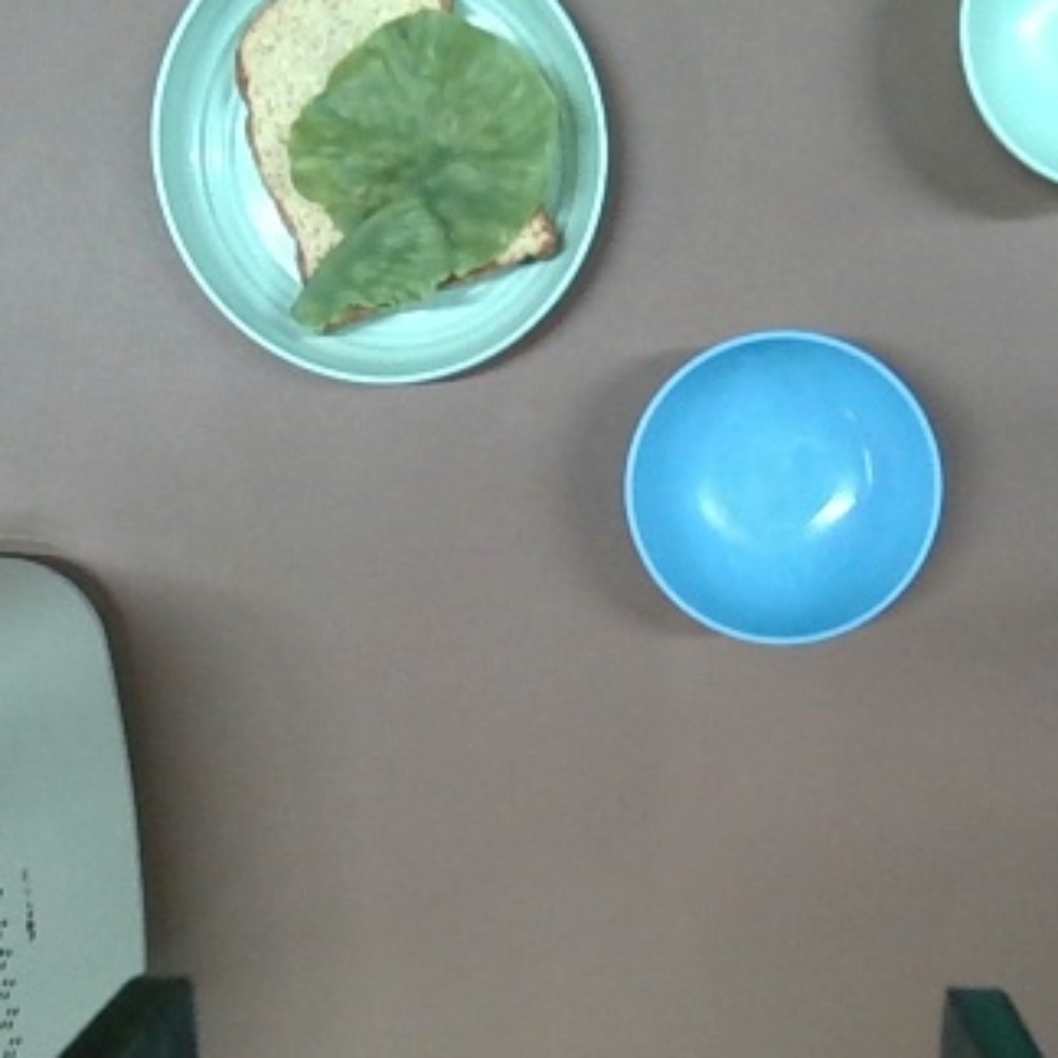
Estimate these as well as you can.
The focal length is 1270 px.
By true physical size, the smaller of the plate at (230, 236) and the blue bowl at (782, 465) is the blue bowl.
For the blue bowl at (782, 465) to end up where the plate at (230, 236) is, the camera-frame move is 9.8 in left, 4.0 in up and 0.9 in back.
